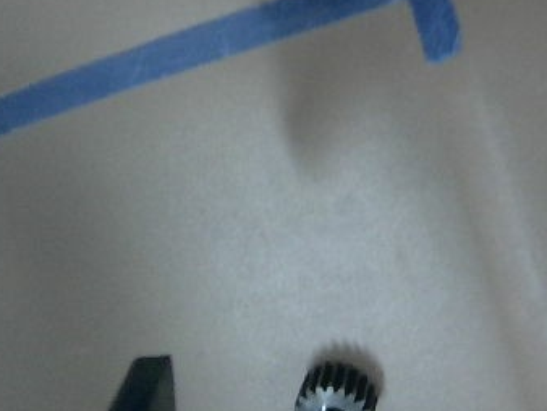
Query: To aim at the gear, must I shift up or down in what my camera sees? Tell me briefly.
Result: Direction: down.
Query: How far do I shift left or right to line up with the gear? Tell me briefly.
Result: About 0.006 m left.
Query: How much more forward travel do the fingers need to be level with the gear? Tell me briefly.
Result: Estimated 0.042 m.
